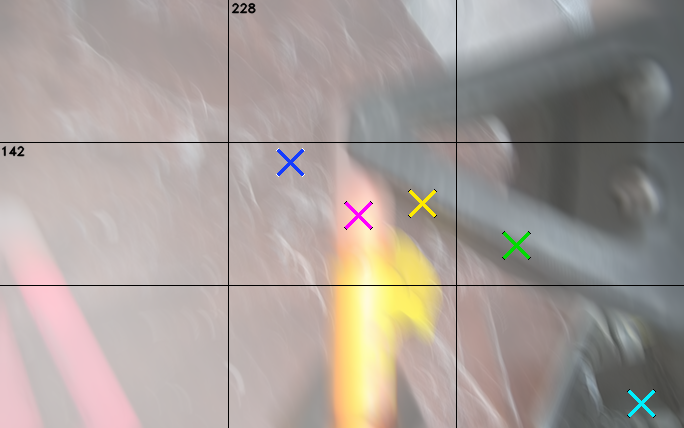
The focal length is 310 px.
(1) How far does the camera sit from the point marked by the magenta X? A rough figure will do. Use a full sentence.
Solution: By my estimate, the point marked by the magenta X is 3 in from the camera.
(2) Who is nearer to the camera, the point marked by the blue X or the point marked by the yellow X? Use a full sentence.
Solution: Comparing the point marked by the blue X with the point marked by the yellow X, the nearer to the camera is the point marked by the yellow X.
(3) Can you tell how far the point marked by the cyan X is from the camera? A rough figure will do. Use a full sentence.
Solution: Relative to the camera, the point marked by the cyan X sits at a depth of 12 in.
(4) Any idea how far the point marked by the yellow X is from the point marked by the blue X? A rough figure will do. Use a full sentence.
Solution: Between the point marked by the yellow X and the point marked by the blue X, the distance is 9 in.
